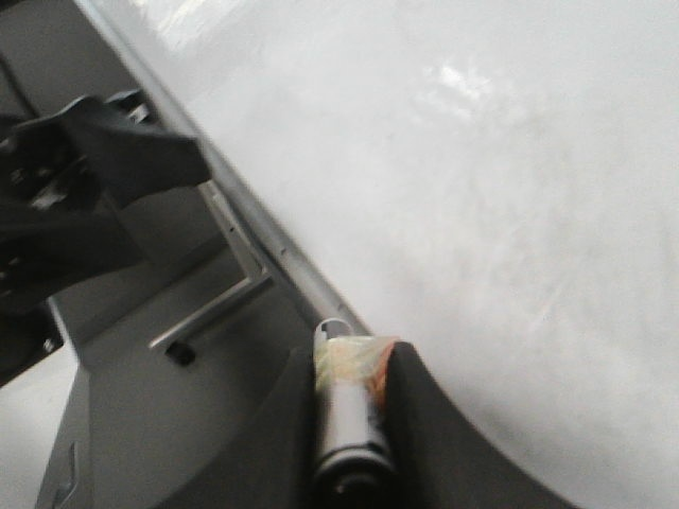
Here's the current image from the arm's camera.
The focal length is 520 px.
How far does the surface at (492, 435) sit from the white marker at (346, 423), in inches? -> About 7 in apart.
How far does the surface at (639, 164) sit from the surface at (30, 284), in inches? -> About 10 in apart.
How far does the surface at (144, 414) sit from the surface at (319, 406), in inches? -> About 50 in apart.
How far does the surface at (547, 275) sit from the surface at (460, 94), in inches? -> About 4 in apart.
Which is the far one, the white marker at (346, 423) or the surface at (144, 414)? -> Farther: the surface at (144, 414)
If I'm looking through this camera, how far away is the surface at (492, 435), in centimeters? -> Close to 25 cm.
